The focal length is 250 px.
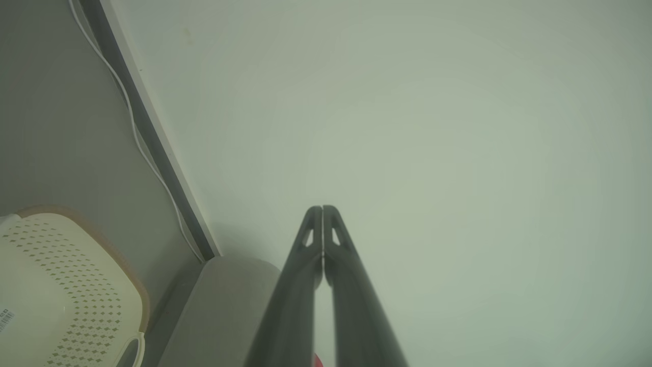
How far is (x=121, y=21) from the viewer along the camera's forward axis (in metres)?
0.516

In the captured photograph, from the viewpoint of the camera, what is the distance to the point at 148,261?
2.171 feet

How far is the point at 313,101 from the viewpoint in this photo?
60.0cm

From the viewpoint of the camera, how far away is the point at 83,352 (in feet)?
1.301

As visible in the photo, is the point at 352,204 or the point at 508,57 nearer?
the point at 508,57

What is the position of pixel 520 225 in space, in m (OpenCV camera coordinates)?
(0.605, 0.099, 0.760)

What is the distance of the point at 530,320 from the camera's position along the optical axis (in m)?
1.021

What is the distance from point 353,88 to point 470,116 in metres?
0.294

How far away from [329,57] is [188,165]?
1.642ft

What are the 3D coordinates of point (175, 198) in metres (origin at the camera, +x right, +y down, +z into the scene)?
(-0.481, 0.016, 0.774)

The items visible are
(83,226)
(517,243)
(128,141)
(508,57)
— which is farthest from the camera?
(517,243)

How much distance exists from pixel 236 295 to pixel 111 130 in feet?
1.668

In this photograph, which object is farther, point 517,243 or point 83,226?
point 517,243

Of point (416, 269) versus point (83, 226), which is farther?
point (416, 269)

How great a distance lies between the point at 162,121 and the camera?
2.121ft

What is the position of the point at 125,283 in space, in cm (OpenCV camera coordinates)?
(-36.4, 16.3, 42.9)

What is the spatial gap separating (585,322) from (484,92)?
1.197 m

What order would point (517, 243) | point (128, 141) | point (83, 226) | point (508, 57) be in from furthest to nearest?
1. point (517, 243)
2. point (128, 141)
3. point (508, 57)
4. point (83, 226)

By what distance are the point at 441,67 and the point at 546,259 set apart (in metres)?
0.765

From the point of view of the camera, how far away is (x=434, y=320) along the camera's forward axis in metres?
1.085

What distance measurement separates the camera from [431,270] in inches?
35.59

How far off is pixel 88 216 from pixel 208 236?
1.291ft

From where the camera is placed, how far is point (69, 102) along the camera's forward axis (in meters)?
0.468
